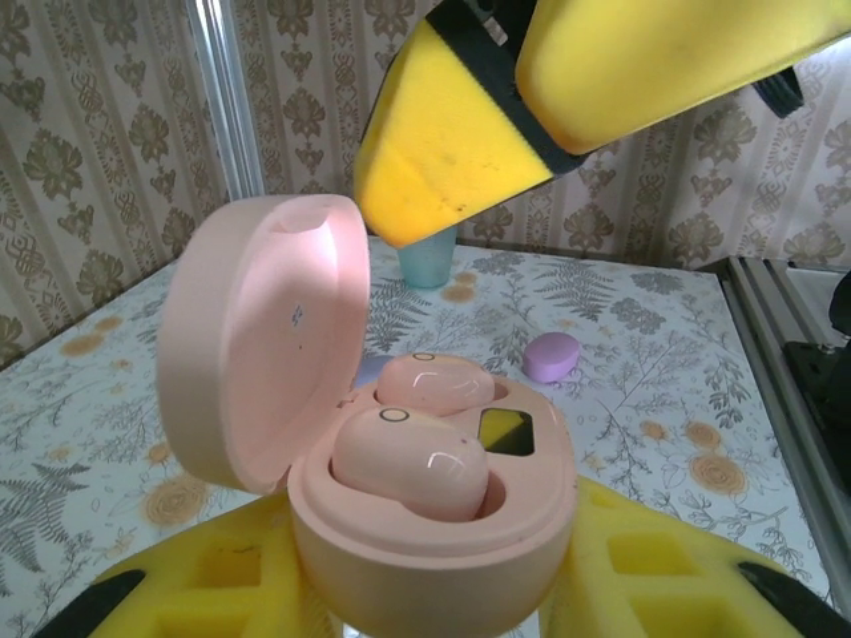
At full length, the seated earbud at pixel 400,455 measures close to 2.0 cm.
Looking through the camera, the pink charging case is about 7.4 cm away.
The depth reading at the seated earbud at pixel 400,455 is 6.3 cm.
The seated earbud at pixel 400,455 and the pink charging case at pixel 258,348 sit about 2.6 cm from each other.
